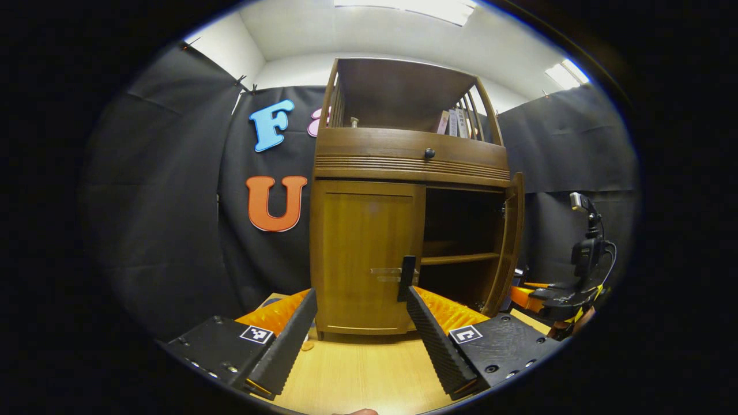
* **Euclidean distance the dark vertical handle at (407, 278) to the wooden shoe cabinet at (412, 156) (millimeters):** 336
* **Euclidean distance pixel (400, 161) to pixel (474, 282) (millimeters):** 553
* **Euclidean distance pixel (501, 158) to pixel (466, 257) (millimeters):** 345
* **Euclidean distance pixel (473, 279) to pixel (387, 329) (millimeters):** 373
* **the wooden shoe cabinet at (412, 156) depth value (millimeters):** 416
